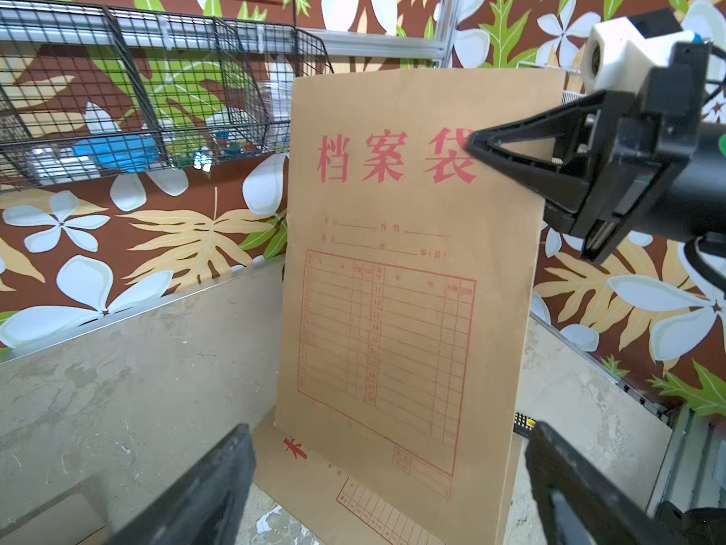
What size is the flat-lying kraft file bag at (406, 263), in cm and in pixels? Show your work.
Physical size ≈ 31.2 cm
Edges: (378, 495), (430, 70)
Apparent size = √((430 - 378)² + (495 - 70)²) = 428 px
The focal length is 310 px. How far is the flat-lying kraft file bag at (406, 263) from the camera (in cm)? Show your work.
Distance = focal length · physical size / apparent size = 310 · 31.2 / 428 = 22.6 cm
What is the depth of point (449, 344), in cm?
21.6
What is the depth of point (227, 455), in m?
0.080
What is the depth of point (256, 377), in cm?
47.8
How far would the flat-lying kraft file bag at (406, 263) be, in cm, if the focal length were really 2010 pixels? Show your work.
Distance = focal length · physical size / apparent size = 2010 · 31.2 / 428 = 146.5 cm
